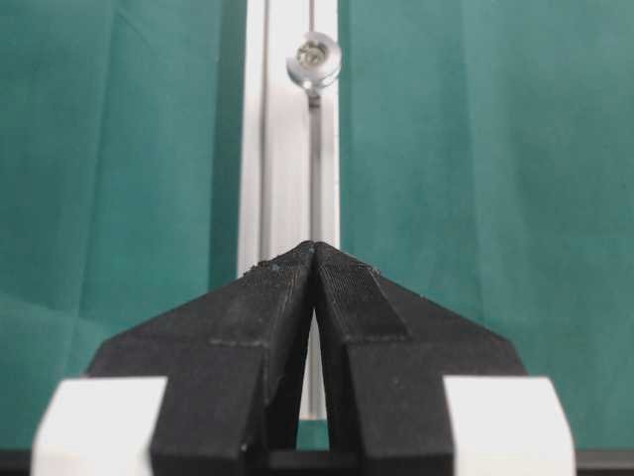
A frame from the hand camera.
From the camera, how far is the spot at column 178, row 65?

Maybe 421 mm.

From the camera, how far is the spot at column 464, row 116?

Maybe 406 mm.

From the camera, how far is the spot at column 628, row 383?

Maybe 355 mm.

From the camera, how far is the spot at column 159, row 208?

Maybe 388 mm.

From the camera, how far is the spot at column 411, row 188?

Maybe 390 mm.

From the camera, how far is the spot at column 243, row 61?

Maybe 421 mm.

